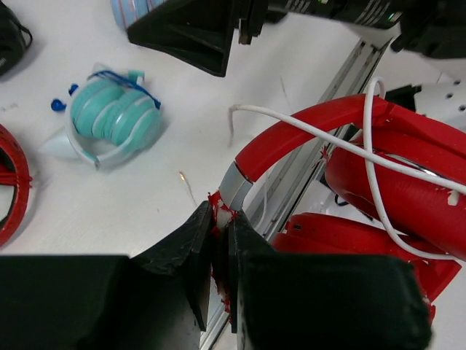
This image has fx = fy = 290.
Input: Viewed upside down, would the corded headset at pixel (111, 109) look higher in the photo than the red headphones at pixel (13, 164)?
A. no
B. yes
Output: A. no
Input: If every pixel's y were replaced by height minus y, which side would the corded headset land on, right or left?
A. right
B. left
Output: B. left
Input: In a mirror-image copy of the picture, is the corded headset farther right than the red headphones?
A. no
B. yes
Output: A. no
